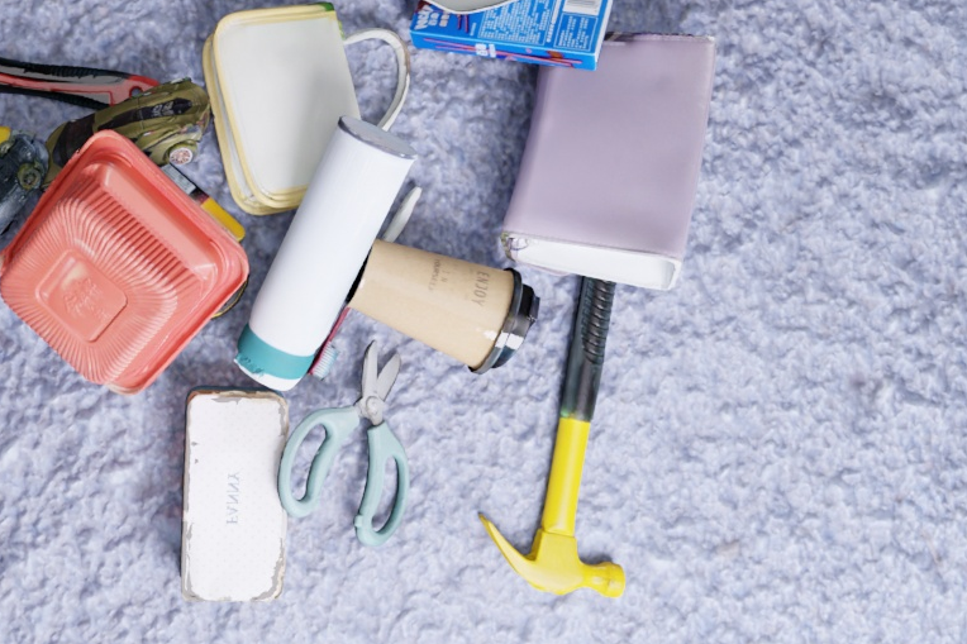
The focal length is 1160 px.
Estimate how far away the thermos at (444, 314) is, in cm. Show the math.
Opposite edges: (368, 256), (525, 337)
Physical size across the line of sight: about 14.5 cm
Apparent size = sqrt((525 - 368)^2 + (337 - 256)^2) = 177 px
Depth = focal length * physical size / apparent size = 1160 * 14.5 / 177 = 95.0 cm
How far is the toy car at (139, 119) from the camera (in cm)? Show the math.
Opposite edges: (46, 140), (210, 116)
Physical size across the line of sight: about 13.4 cm
Apparent size = sqrt((210 - 46)^2 + (140 - 116)^2) = 166 px
Depth = focal length * physical size / apparent size = 1160 * 13.4 / 166 = 93.6 cm
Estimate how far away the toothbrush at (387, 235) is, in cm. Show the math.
Opposite edges: (417, 184), (316, 378)
Physical size across the line of sight: about 18.6 cm
Apparent size = sqrt((417 - 316)^2 + (378 - 184)^2) = 219 px
Depth = focal length * physical size / apparent size = 1160 * 18.6 / 219 = 98.5 cm
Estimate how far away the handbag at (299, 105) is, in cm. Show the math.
Opposite edges: (285, 6), (285, 212)
Physical size across the line of sight: about 17.3 cm
Apparent size = 212 - 6 = 206 px
Depth = focal length * physical size / apparent size = 1160 * 17.3 / 206 = 97.4 cm
